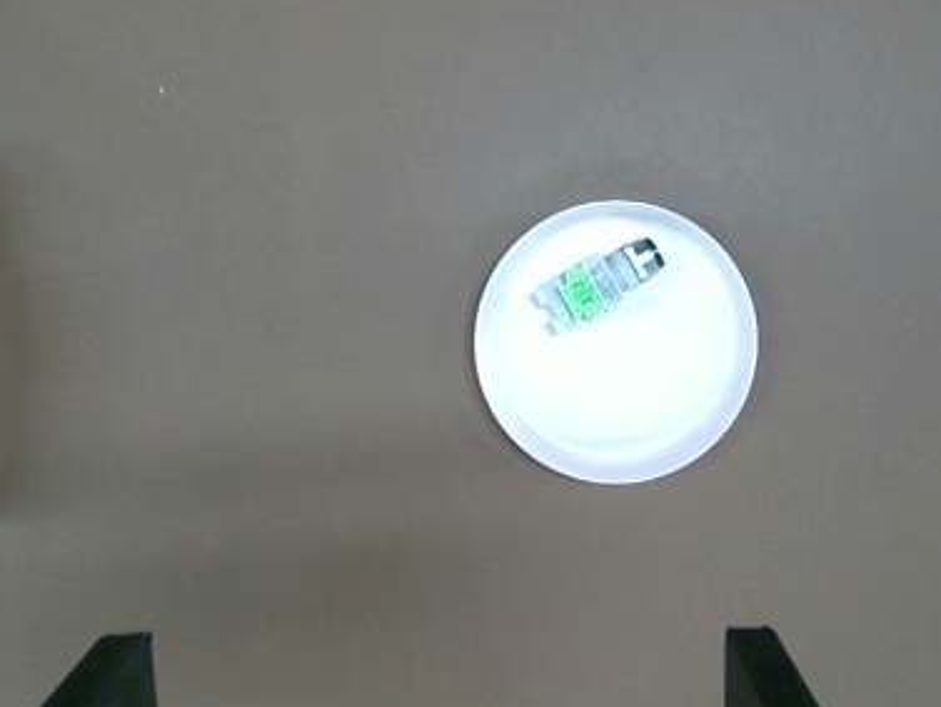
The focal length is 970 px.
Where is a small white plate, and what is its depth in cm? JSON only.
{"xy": [625, 398], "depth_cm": 64.2}
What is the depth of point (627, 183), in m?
0.644
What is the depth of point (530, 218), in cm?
64.4
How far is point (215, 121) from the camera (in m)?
0.642
